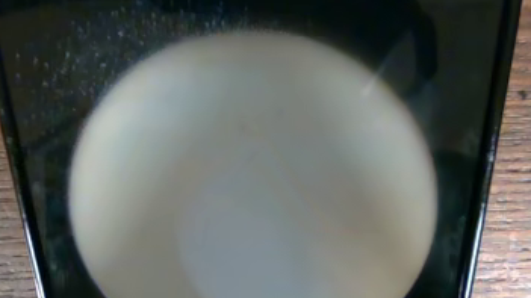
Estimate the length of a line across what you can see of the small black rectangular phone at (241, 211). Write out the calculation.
Actual size ≈ 7.6 cm
Edge pixels: (21, 211), (483, 211)
Size in the image = 483 - 21 = 462 px
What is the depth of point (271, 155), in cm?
7.2
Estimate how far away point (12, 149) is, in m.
0.08
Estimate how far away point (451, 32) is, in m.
0.07
